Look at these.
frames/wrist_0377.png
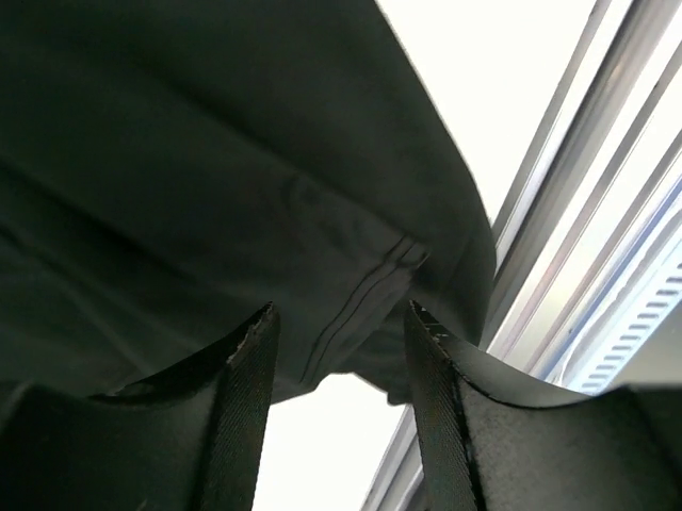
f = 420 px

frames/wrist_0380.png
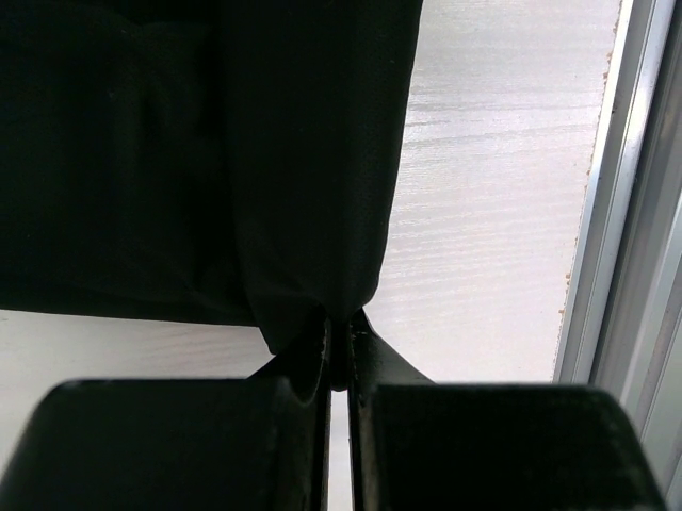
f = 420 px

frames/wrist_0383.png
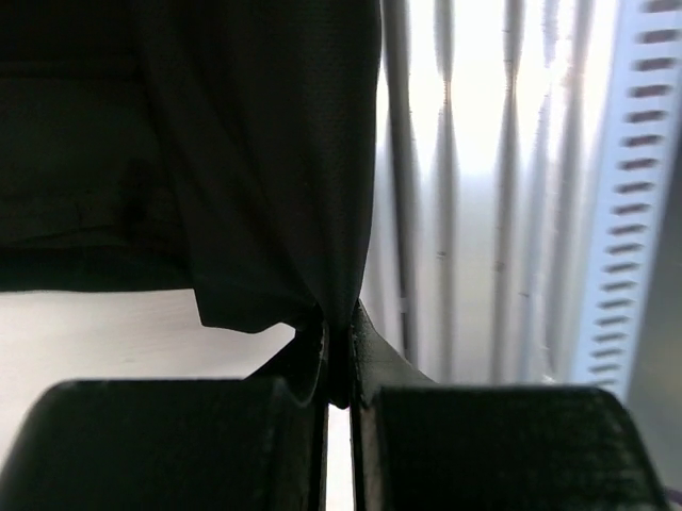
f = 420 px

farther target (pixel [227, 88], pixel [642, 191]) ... pixel [642, 191]
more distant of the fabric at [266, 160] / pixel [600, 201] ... pixel [600, 201]
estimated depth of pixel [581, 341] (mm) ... 235
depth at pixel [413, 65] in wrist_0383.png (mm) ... 172
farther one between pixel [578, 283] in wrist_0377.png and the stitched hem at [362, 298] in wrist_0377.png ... pixel [578, 283] in wrist_0377.png
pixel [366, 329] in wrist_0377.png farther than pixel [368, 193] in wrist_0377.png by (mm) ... 33
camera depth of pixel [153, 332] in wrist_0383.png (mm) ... 195
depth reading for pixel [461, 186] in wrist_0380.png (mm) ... 167
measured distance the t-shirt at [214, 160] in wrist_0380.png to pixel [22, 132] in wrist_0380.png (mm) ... 60
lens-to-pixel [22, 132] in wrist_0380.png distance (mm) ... 132
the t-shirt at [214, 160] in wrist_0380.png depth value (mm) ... 141
